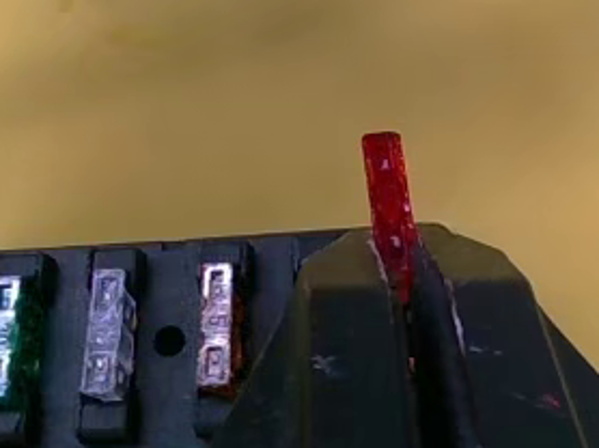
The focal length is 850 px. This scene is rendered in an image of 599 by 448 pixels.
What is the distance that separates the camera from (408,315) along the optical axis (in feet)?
0.272

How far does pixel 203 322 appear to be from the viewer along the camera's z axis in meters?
0.137

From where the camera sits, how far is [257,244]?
147mm

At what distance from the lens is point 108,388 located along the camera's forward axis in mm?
132

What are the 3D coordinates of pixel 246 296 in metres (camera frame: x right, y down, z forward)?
(-0.009, 0.012, 0.141)

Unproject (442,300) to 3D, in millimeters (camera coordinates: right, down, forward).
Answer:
(13, 7, 76)

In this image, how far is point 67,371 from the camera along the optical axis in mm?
140

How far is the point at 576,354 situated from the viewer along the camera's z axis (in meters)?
0.071

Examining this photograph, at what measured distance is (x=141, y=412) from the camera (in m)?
0.135

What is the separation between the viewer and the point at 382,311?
0.073m

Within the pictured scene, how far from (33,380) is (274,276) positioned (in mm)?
42

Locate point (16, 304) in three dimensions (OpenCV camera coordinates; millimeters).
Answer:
(-46, 13, 140)

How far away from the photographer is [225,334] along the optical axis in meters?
0.135
